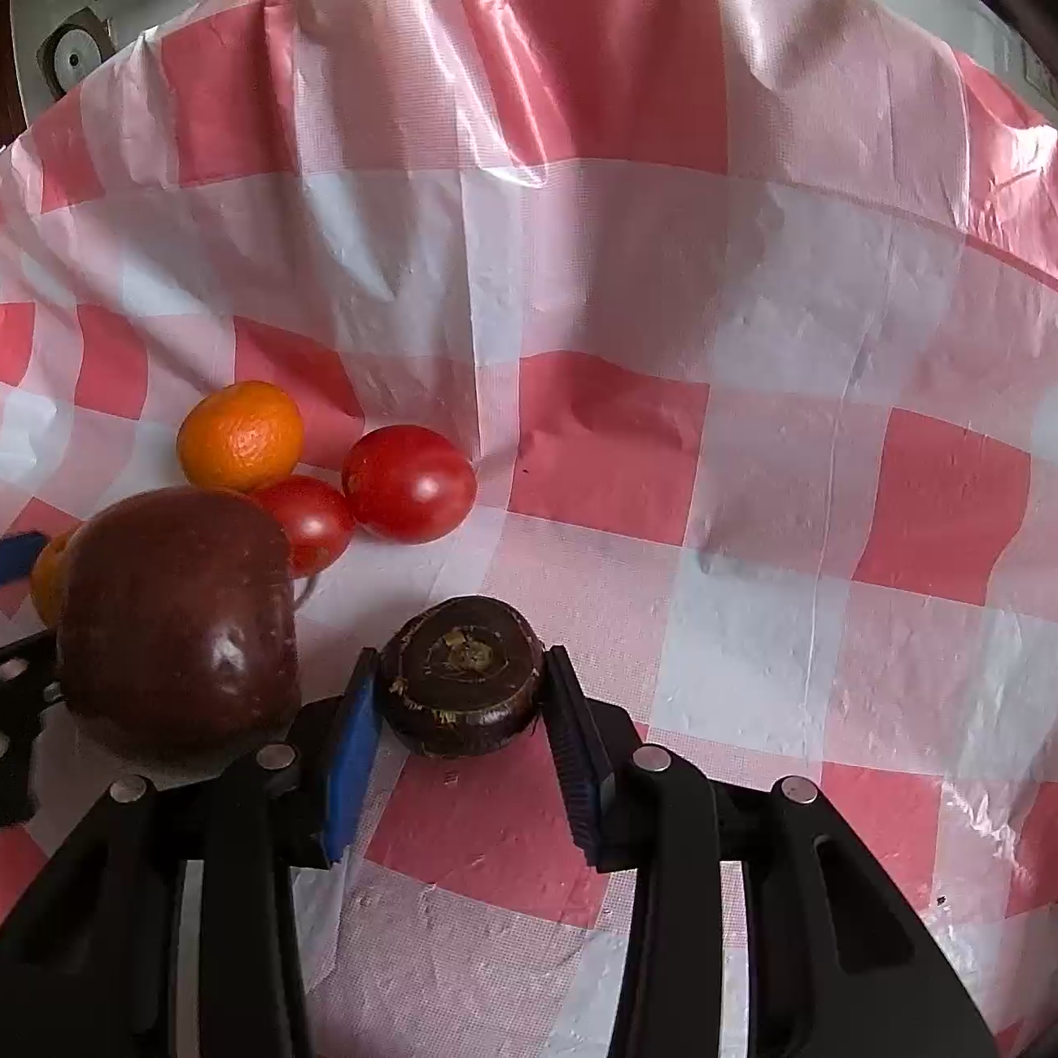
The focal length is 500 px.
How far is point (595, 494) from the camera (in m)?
0.150
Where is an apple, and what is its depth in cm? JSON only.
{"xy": [179, 627], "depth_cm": 7.7}
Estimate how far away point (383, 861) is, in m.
0.099
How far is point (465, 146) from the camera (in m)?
0.082
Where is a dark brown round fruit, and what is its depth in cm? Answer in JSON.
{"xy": [463, 675], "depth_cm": 10.5}
